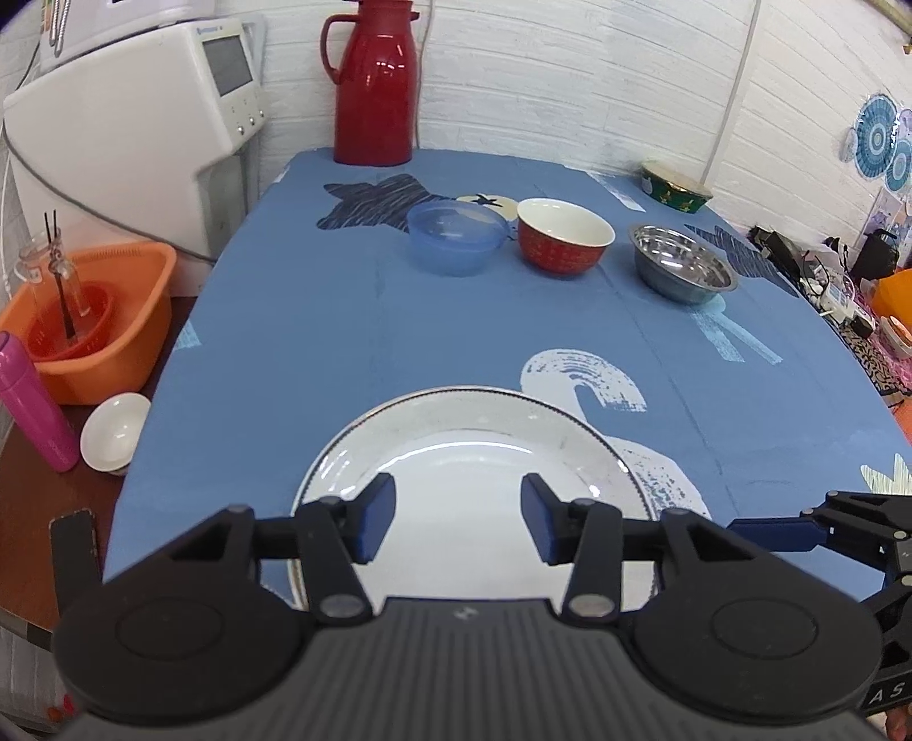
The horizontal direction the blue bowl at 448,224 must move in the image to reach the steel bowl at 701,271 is right.
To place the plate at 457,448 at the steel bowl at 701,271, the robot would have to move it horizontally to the right in the image.
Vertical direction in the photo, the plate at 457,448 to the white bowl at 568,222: up.
